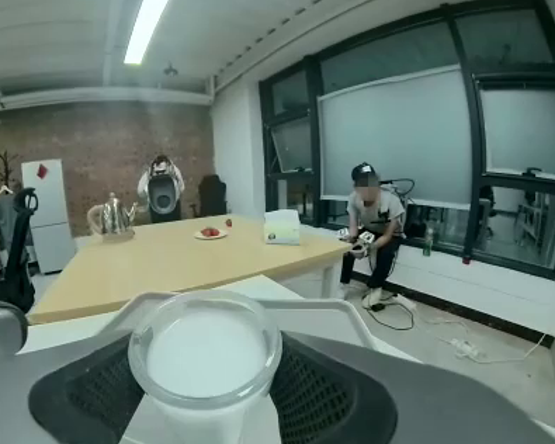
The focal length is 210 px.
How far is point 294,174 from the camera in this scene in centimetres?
298.4

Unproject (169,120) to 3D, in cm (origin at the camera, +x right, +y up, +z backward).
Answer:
(-172.0, 176.5, -305.1)

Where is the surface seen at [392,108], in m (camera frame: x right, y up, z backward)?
(1.175, 1.077, -1.959)

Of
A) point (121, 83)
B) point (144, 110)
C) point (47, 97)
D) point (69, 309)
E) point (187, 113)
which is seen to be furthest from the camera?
point (187, 113)

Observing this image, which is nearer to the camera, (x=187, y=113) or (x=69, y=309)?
(x=69, y=309)

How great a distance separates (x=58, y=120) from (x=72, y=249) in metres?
1.95

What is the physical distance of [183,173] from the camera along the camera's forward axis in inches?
132.41

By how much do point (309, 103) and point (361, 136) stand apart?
76.9 centimetres

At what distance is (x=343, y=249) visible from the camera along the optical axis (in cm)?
80.8

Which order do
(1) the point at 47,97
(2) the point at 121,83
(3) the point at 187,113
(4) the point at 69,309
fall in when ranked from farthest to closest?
1. (3) the point at 187,113
2. (2) the point at 121,83
3. (1) the point at 47,97
4. (4) the point at 69,309

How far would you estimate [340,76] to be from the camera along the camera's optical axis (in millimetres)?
2294

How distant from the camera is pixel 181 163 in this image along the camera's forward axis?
3.32m

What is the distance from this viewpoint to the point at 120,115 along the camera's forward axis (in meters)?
2.46

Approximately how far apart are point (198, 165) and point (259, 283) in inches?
139.62

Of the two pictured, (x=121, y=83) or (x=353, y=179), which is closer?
(x=353, y=179)

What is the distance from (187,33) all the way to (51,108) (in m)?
2.23

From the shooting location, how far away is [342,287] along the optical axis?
187.6cm

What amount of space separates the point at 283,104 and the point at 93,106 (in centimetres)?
285.2

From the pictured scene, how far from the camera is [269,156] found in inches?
124.35

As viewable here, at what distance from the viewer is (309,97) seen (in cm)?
249.7

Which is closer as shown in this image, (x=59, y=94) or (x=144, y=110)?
(x=59, y=94)

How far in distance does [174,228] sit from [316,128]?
213.7 centimetres

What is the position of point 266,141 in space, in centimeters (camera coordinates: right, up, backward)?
(-13.1, 121.1, -312.7)
